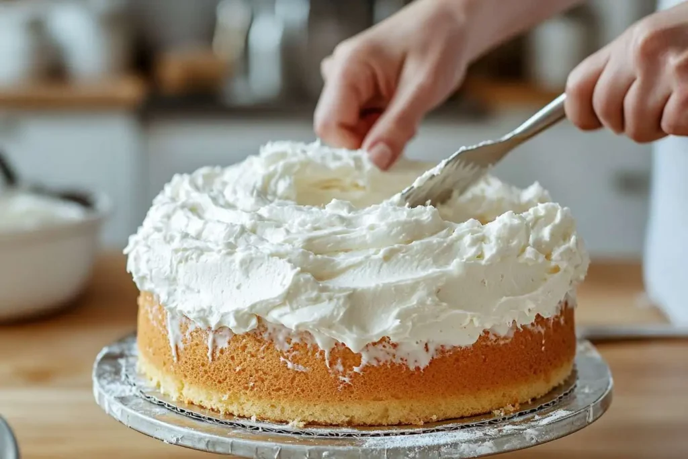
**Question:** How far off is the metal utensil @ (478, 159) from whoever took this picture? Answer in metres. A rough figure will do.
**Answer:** around 0.74 m

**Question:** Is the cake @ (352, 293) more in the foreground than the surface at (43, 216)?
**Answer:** yep

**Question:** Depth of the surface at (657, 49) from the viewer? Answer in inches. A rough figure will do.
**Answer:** around 27 in

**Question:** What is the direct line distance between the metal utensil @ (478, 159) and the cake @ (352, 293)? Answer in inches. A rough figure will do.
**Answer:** around 5 in

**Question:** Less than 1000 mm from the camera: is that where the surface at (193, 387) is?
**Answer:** yep

